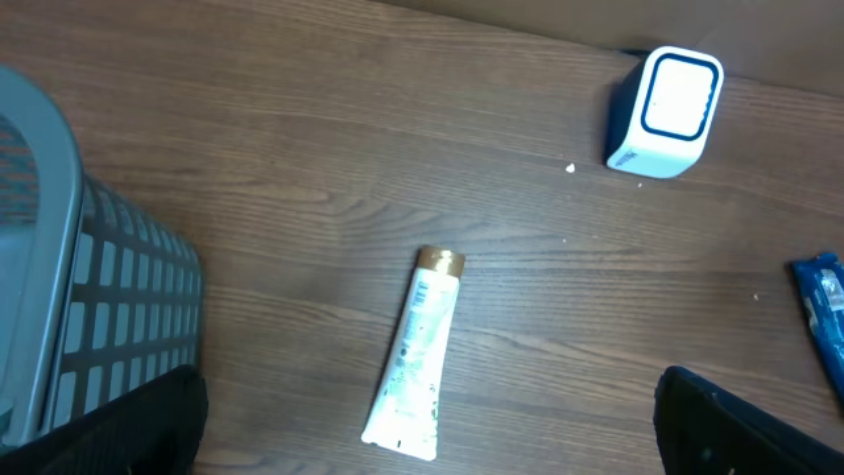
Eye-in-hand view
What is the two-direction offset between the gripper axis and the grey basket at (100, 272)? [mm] Move 183 millimetres left and 51 millimetres down.
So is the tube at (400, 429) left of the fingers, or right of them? Left, that's it.
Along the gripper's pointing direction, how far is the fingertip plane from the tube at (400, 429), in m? Approximately 0.23 metres.
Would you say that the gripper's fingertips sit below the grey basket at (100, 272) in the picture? Yes.
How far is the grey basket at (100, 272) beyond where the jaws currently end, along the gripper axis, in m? 0.14 metres or so.
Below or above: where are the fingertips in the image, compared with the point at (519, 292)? The fingertips appear below the point at (519, 292) in the image.
